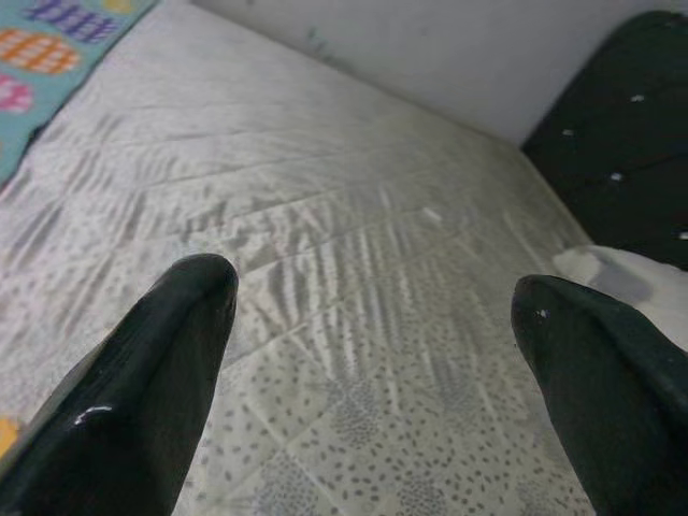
3D dist the spot at pixel <453, 326> to the spot at pixel <157, 301>:
62.1 centimetres.
farther-by the spot at pixel <453, 326> vs the spot at pixel <157, 301>:
58.4 centimetres.
the spot at pixel <658, 292> distance from the spot at pixel <404, 353>:
49.8 centimetres.
deeper of the spot at pixel <469, 170> and the spot at pixel <404, 353>:
The spot at pixel <469, 170>.
